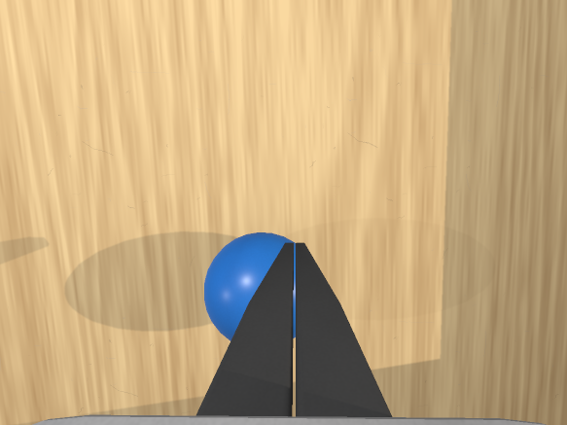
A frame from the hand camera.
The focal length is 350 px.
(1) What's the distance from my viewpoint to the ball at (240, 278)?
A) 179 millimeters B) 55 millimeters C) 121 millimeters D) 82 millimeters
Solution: A)
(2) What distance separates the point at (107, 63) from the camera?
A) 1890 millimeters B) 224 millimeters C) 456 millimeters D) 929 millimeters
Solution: B)
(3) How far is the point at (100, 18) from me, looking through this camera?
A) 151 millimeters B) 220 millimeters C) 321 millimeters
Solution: B)
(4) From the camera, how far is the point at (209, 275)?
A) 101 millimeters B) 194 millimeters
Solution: B)
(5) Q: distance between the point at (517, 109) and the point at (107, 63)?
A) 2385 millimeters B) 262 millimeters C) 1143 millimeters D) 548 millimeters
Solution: B)
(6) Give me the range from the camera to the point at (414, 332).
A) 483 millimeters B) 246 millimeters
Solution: B)
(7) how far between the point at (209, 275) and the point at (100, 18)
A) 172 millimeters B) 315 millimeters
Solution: A)
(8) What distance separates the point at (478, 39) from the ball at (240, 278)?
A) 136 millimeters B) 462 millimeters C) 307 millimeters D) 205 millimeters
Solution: D)
